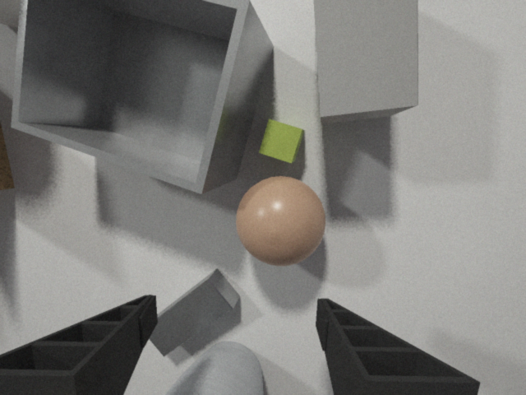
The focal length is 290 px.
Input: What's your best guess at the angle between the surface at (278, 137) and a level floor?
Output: About 0°.
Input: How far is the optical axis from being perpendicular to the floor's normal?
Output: About 74°.
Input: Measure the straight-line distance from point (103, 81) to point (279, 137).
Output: About 0.145m.
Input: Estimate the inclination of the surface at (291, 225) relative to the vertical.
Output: About 67°.
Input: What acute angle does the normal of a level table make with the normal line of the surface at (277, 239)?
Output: About 9°.
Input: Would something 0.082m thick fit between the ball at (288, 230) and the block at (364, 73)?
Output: No.
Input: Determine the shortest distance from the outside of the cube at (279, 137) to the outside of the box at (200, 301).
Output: About 0.101m.
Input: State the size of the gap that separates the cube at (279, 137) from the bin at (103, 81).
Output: About 0.015m.
